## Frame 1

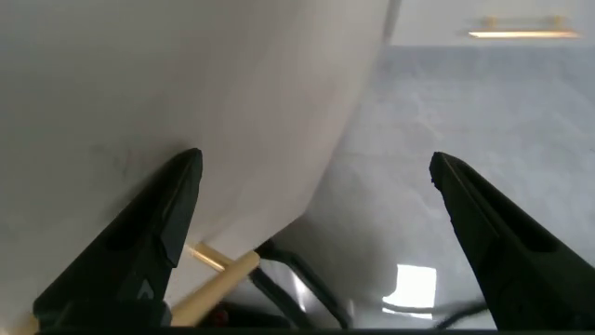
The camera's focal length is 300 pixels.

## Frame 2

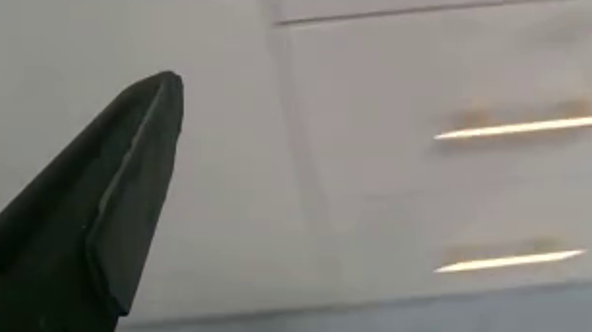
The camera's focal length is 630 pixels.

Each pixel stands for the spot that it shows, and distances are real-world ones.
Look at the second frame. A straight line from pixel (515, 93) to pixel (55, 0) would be 364 millimeters long.
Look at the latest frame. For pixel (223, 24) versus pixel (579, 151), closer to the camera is pixel (223, 24).
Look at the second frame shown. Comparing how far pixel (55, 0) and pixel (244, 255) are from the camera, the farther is pixel (244, 255).
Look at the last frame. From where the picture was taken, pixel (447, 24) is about 465 millimeters away.
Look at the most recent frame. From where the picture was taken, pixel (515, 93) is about 524 millimeters away.
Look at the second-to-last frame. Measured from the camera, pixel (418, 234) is 696 millimeters away.
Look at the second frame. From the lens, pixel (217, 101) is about 519 millimeters away.
